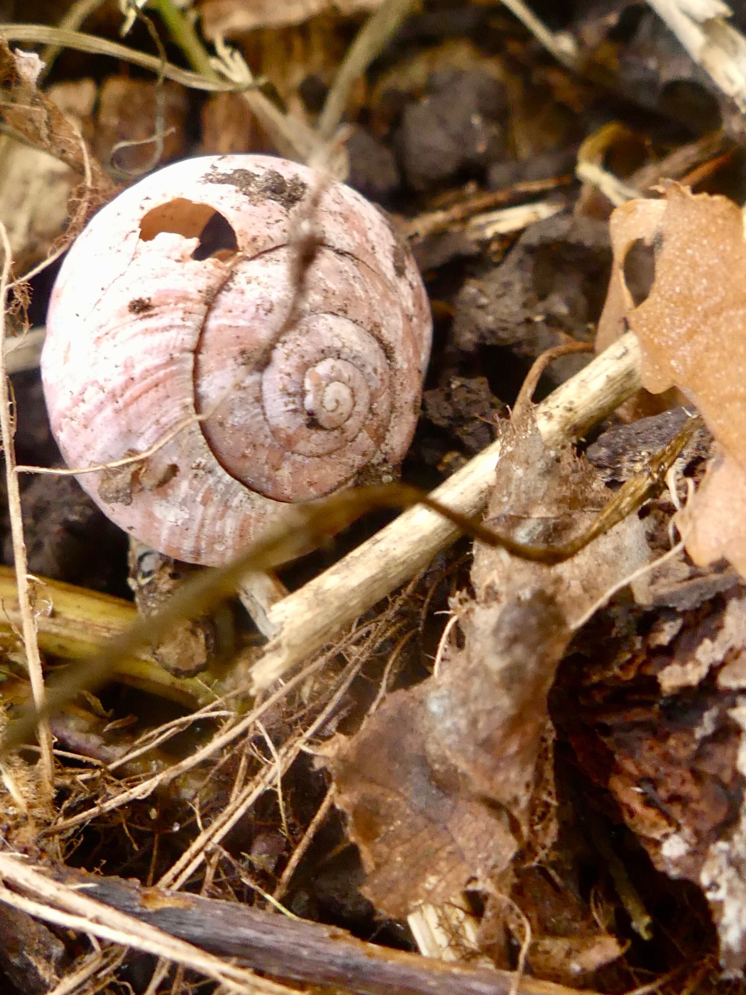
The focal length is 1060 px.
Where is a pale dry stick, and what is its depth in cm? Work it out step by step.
Location: (427, 526)
Endpoints: (251, 672), (636, 353)
Apparent size = sqrt((636 - 251)**2 + (672 - 353)**2) = 500 px
Physical size ~ 2.4 cm
Depth = focal length * physical size / apparent size = 1060 * 2.4 / 500 = 5.1 cm
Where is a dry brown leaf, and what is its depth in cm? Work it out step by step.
Location: (483, 699)
Endpoints: (392, 914), (583, 464)
Apparent size = sqrt((583 - 392)**2 + (914 - 464)**2) = 489 px
Physical size ~ 2.1 cm
Depth = focal length * physical size / apparent size = 1060 * 2.1 / 489 = 4.6 cm
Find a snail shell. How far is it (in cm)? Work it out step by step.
Location: (233, 349)
Endpoints: (101, 507), (361, 197)
Apparent size = sqrt((361 - 101)**2 + (507 - 197)**2) = 405 px
Physical size ~ 2.0 cm
Depth = focal length * physical size / apparent size = 1060 * 2.0 / 405 = 5.2 cm
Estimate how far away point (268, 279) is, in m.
0.051
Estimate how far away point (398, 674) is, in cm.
5.4
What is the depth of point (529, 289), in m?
0.065
